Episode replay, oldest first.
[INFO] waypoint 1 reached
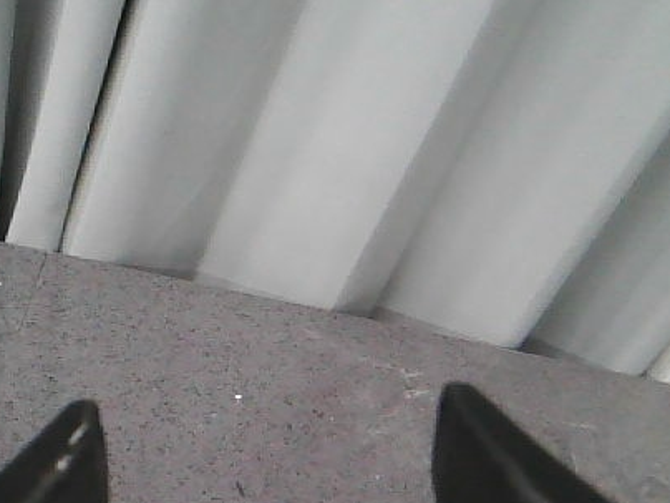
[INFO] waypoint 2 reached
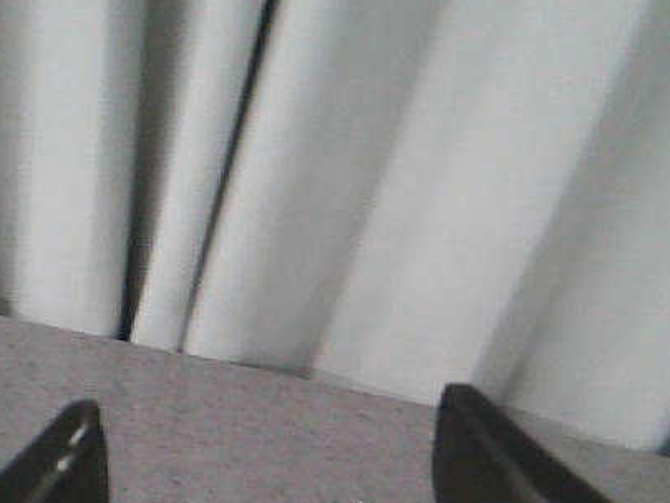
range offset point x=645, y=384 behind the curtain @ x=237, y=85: 14.9 cm
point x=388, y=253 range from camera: 64.5 cm
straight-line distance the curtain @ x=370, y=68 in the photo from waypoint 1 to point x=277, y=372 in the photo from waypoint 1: 23.6 cm
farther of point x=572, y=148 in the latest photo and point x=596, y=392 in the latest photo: point x=596, y=392 in the latest photo
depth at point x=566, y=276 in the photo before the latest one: 70.3 cm
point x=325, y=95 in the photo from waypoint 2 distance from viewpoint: 55.1 cm
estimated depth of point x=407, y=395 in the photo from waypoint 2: 69.9 cm
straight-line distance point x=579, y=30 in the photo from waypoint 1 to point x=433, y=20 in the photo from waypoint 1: 11.1 cm
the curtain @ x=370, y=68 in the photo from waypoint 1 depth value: 58.0 cm
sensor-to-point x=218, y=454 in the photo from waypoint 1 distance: 54.8 cm
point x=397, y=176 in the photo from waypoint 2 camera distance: 61.3 cm
